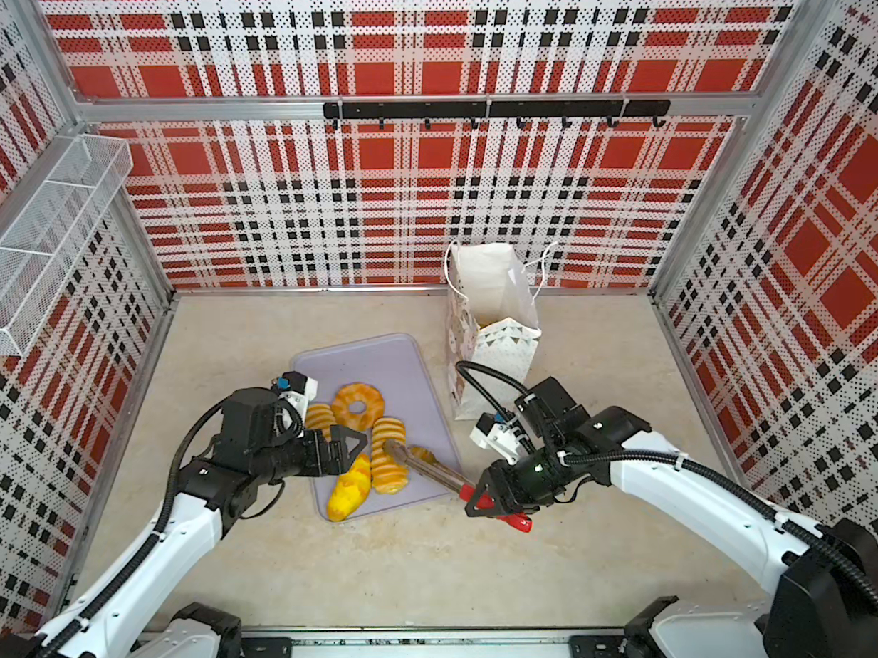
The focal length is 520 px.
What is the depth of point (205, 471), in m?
0.598
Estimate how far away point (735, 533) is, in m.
0.464
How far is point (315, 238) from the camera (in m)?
1.177
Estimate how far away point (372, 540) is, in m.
0.868
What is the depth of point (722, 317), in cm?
105.2
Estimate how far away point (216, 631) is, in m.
0.643
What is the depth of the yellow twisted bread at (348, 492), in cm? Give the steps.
Actual size ≈ 10.3 cm
Endpoints: (326, 514), (370, 470)
Size in the image = √((370 - 326)² + (514 - 470)²) = 62 px
Distance = focal length · actual size / size in the image = 520 · 10.3 / 62 = 86.4 cm
